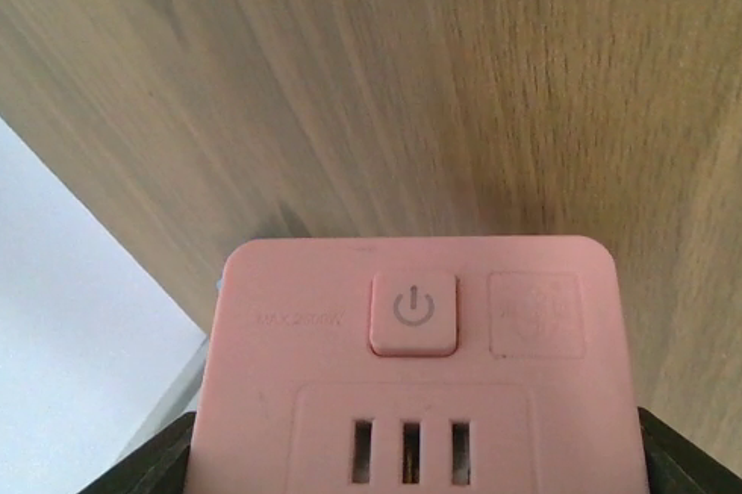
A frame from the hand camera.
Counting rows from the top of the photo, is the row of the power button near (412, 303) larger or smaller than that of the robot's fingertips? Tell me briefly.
The row number is smaller for the power button near (412, 303).
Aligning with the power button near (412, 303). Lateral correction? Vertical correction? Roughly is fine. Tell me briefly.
Just 0 inches to the left and 1 inch up.
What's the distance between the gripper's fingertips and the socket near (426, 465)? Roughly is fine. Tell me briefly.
Estimated at 1 inch.
